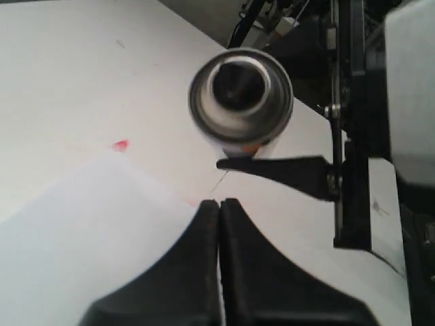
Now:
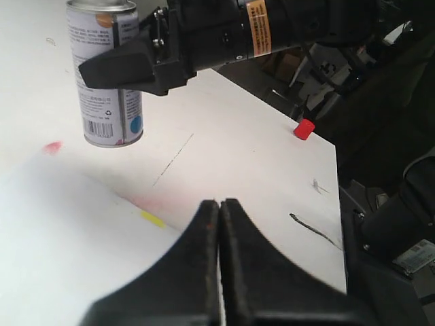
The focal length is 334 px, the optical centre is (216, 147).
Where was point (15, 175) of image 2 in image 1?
[89, 168]
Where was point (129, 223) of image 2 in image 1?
hidden
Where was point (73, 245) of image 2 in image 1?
[139, 242]
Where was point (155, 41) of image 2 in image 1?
moved
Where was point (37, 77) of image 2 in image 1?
[109, 77]
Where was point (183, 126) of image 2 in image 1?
hidden
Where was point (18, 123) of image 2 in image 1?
[92, 120]
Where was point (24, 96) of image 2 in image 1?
[97, 94]
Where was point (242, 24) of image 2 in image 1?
moved
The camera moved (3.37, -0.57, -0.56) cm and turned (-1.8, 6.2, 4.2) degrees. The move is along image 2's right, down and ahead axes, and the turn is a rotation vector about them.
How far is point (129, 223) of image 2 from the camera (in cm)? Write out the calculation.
In image 1: hidden, so can't triangulate
Estimated depth: about 36.5 cm
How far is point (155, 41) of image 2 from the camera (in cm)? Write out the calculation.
In image 1: it moved, so can't triangulate
Estimated depth: about 24.4 cm
